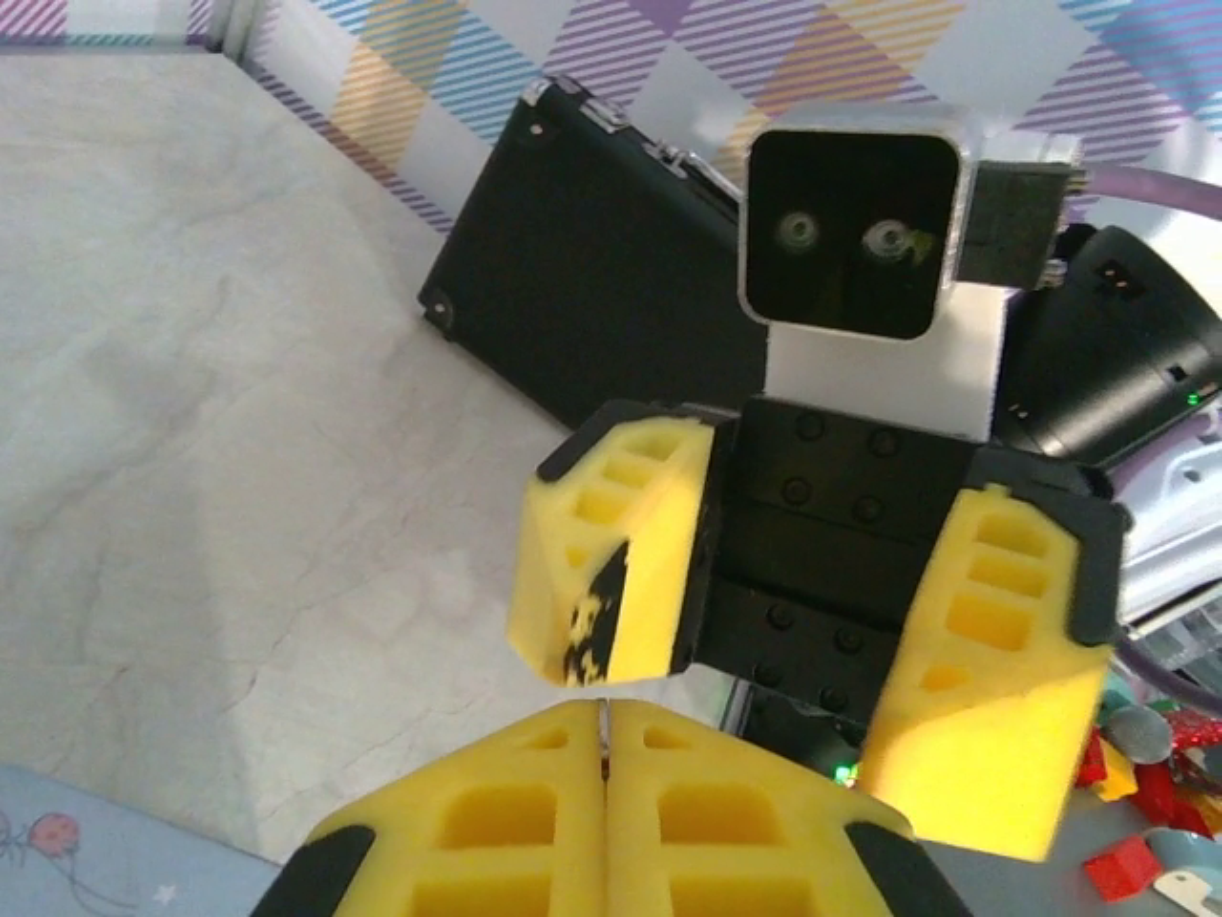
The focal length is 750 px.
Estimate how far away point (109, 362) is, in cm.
42.9
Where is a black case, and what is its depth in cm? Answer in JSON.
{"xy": [583, 276], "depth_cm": 53.2}
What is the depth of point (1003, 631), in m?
0.109
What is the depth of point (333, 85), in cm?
76.1
